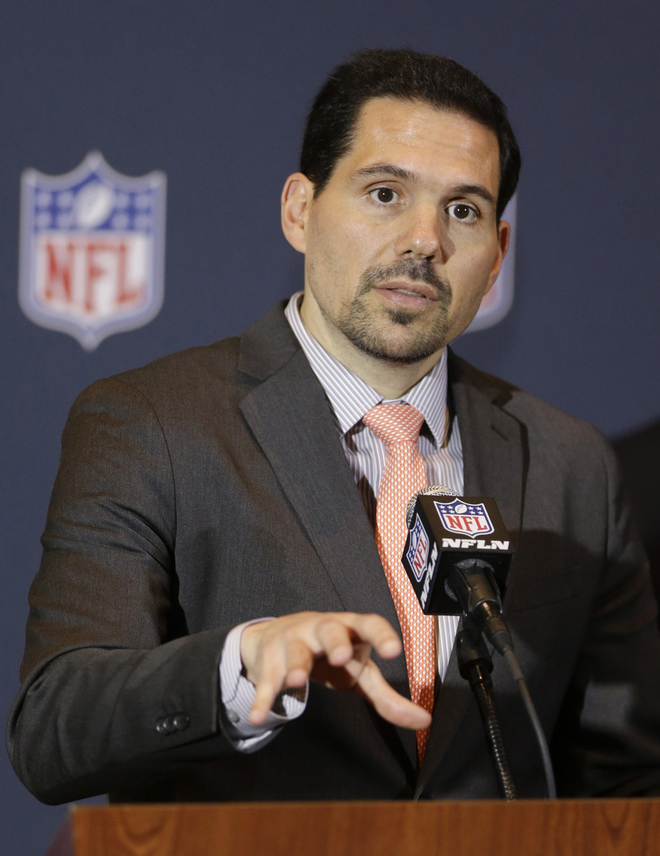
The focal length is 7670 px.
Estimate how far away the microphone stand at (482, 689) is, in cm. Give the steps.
Opposite edges: (468, 619), (504, 798)
Physical size across the line of sight: about 12.7 cm
Size in pixels = sqrt((504 - 468)^2 + (798 - 619)^2) = 183 px
Distance from the camera = focal length * physical size / size in pixels = 7670 * 12.7 / 183 = 532.3 cm
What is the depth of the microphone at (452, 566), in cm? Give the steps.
Opposite edges: (493, 499), (493, 646)
Physical size across the line of sight: about 10.2 cm
Size in pixels = 646 - 499 = 147 px
Distance from the camera = focal length * physical size / size in pixels = 7670 * 10.2 / 147 = 532.2 cm
